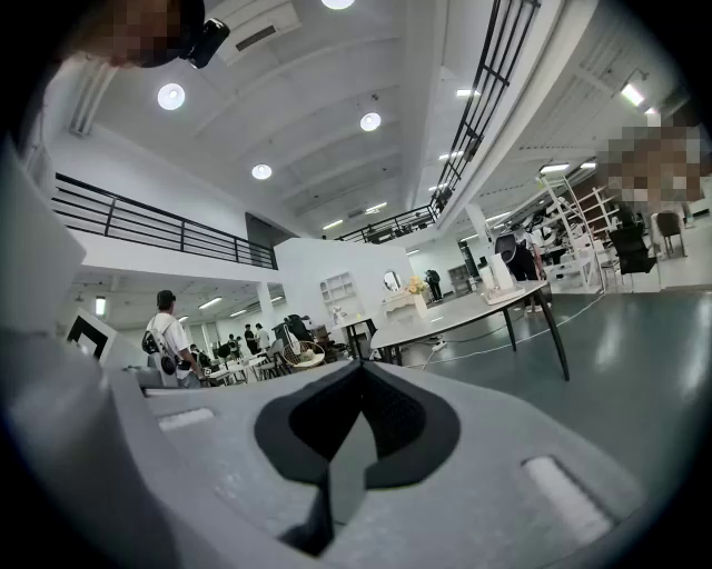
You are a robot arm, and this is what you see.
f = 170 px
Identify the one closer to the camera: the flowers seen at <417, 288> or pixel <314, 212>. Use a full sentence. Weighing the flowers seen at <417, 288> against pixel <314, 212> for camera distance, the nearer is the flowers seen at <417, 288>.
what depth is pixel <339, 232> at
Use a full sentence. Relative to the camera, pixel <339, 232> sits at a depth of 9.90 meters.
distance from camera to pixel <481, 329>? Use a full sentence. Pixel <481, 329> has a depth from the camera of 2.30 meters.
